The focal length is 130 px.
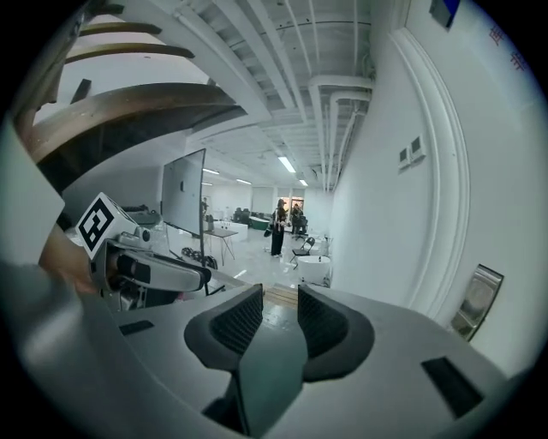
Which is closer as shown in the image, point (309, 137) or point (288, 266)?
point (309, 137)

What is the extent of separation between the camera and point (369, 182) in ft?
3.140

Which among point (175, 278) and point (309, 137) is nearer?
point (175, 278)

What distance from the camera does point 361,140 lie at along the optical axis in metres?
1.158

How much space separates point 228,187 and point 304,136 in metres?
3.195

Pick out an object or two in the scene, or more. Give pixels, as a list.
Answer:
- lock plate (477, 300)

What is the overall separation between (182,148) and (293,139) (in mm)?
2062

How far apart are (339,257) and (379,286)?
1615 millimetres

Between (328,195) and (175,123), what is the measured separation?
439.8 centimetres

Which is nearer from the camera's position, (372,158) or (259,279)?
(372,158)

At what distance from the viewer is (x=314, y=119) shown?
51.51 inches

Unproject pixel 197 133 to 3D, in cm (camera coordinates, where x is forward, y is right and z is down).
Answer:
(175.3, -136.6, -149.3)

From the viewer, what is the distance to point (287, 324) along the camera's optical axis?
1249 millimetres

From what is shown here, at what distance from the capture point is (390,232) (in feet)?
1.760

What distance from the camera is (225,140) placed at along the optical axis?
2.438 metres

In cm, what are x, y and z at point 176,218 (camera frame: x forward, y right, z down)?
(142.6, -129.9, -3.6)

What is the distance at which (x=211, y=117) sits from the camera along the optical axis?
61.69 inches

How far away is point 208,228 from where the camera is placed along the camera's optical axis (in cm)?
288.1
